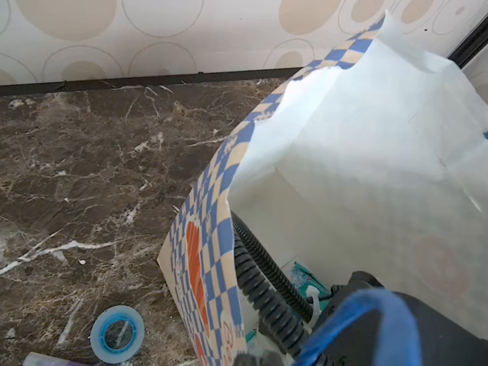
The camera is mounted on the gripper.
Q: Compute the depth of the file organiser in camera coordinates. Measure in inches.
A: I can't spot any file organiser.
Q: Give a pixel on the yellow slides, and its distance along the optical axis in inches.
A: I don't see any yellow slides in this image.
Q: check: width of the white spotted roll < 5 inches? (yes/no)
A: I can't answer that: there isn't a white spotted roll in the photo.
